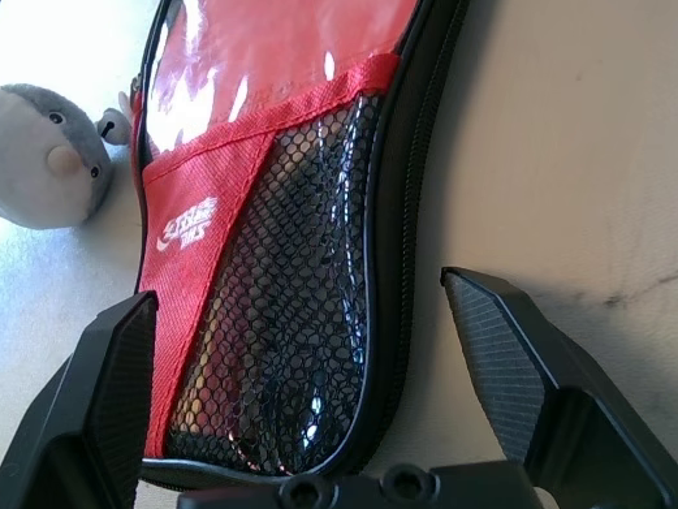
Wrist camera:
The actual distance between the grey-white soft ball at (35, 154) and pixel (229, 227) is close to 139 millimeters.
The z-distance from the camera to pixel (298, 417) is 138 millimeters.
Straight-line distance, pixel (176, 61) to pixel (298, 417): 167 millimeters.
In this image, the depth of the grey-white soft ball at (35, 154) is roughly 240 millimeters.
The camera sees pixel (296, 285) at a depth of 152 millimeters.
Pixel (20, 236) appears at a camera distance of 319 millimeters.
